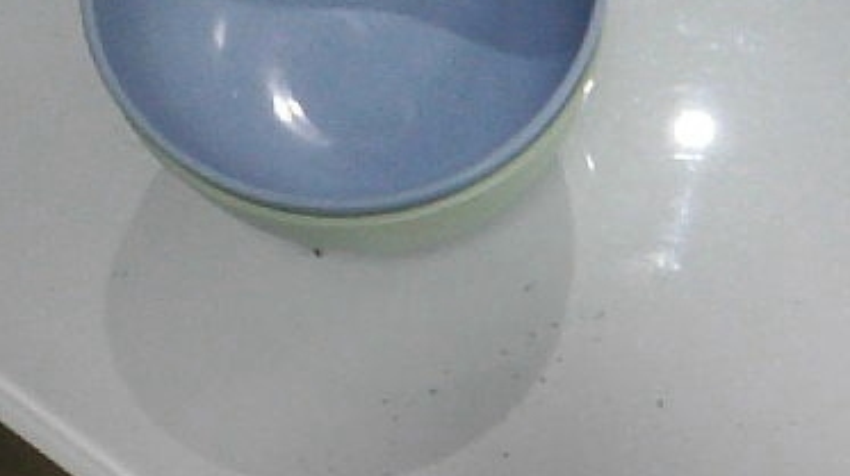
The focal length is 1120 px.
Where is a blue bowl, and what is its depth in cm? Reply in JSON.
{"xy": [345, 17], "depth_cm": 34.5}
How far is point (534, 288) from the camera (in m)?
0.34
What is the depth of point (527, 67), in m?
0.32
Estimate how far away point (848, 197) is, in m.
0.35
